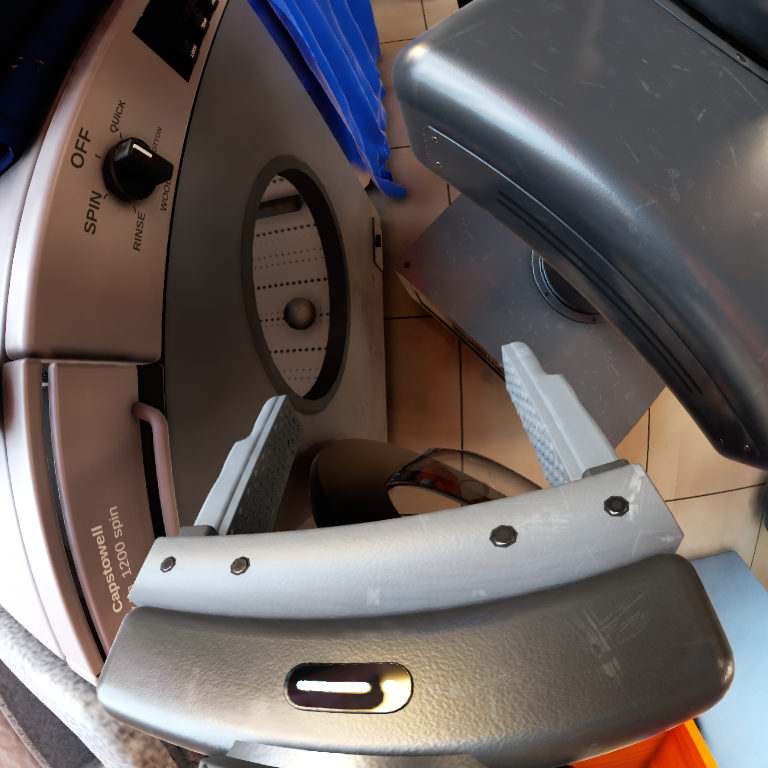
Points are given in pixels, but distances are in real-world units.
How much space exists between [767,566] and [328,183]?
1660mm

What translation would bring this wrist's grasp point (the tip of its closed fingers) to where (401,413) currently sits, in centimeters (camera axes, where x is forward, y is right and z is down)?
(78.2, 3.8, 7.0)

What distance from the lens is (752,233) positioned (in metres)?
0.080

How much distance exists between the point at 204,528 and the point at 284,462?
0.051 m

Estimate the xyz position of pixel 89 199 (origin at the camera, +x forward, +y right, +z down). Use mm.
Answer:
(144, -159, -100)

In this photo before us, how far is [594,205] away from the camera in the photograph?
0.335 ft

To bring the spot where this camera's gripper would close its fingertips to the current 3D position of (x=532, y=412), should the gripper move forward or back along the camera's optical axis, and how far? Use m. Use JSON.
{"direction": "back", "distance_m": 0.048}

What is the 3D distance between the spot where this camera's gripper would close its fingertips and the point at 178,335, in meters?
0.172

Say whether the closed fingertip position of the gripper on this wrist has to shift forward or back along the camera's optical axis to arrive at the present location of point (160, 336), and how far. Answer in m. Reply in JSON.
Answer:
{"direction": "forward", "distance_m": 0.059}

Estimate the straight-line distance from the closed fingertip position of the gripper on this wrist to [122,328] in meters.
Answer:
0.160

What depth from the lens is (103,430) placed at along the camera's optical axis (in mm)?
157

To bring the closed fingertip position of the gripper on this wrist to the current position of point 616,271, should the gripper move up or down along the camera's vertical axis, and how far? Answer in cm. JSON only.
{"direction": "up", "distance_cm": 4.4}

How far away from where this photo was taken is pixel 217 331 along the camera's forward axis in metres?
0.281

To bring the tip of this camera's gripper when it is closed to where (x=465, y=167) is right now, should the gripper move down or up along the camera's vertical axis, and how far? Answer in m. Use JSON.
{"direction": "up", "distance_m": 0.095}

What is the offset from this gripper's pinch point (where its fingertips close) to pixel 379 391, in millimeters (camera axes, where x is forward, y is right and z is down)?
(707, -15, 14)

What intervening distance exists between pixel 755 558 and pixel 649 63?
1433mm

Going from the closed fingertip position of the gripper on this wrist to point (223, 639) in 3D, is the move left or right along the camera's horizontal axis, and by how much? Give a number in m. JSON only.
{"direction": "left", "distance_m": 0.032}

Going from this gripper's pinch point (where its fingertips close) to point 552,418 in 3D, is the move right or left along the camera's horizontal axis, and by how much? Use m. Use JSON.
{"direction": "right", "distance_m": 0.042}

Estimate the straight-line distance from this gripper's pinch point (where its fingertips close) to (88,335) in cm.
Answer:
16.2

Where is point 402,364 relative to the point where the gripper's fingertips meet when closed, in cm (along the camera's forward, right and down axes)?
(78.0, 4.1, -5.1)
